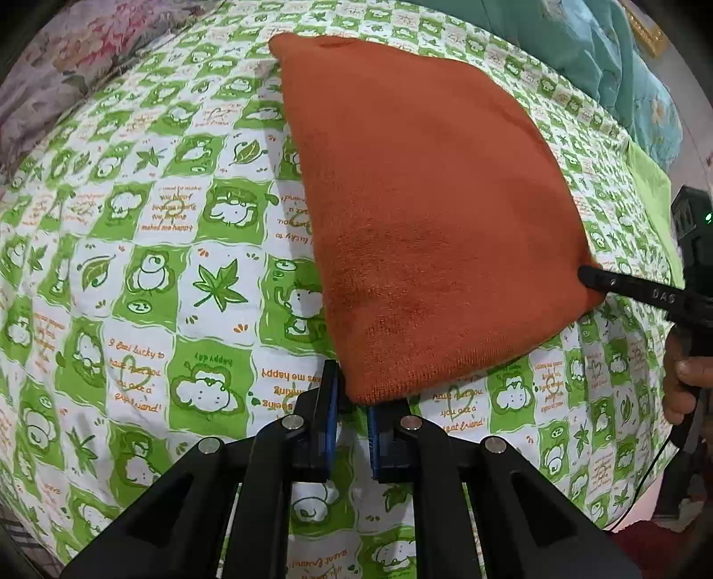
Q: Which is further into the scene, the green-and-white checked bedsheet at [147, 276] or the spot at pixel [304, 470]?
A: green-and-white checked bedsheet at [147, 276]
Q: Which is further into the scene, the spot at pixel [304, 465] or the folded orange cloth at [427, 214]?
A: folded orange cloth at [427, 214]
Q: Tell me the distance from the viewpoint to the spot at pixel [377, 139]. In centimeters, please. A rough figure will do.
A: 13
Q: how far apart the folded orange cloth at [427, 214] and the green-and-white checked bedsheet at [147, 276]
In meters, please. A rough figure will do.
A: 0.14
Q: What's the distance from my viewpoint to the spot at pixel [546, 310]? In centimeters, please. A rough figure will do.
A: 13
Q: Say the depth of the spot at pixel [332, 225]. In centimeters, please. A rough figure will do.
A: 11
